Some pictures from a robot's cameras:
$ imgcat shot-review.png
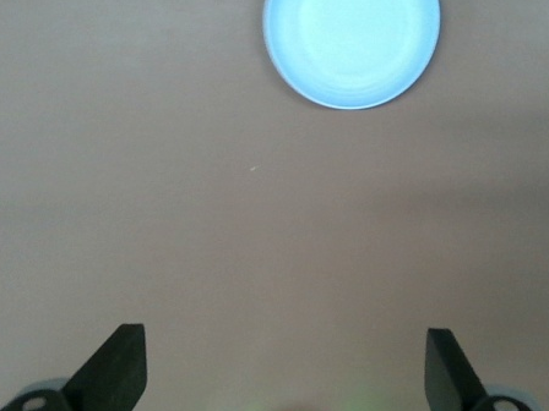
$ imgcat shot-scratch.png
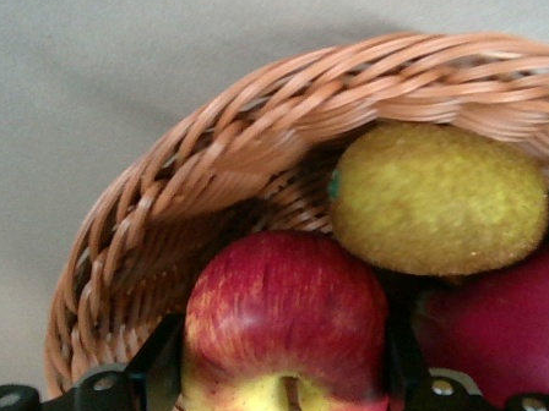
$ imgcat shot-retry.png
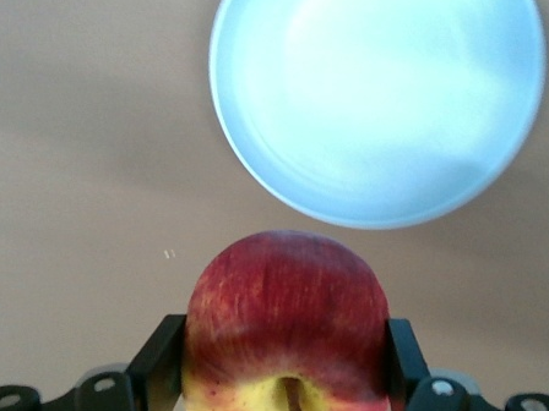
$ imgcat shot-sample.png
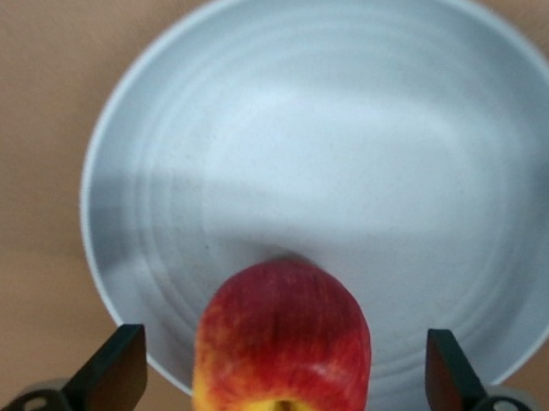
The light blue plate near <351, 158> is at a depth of 19 cm.
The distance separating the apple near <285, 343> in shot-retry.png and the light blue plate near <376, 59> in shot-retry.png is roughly 21 cm.
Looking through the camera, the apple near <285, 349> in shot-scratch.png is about 13 cm away.
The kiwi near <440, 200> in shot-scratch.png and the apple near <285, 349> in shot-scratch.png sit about 6 cm from each other.
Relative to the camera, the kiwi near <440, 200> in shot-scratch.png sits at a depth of 12 cm.
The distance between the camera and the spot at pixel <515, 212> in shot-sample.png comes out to 19 cm.
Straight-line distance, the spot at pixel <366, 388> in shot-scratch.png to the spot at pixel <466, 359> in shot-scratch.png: 3 cm.
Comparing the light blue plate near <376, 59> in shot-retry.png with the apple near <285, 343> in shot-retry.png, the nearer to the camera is the apple.
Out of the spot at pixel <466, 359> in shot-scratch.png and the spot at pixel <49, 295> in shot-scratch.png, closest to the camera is the spot at pixel <466, 359> in shot-scratch.png.
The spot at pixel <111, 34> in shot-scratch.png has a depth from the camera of 19 cm.
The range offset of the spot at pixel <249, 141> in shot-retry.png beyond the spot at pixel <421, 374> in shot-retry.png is 20 cm.
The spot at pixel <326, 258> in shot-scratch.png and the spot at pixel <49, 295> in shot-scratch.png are 15 cm apart.
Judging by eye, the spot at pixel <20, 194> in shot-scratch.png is 21 cm from the camera.
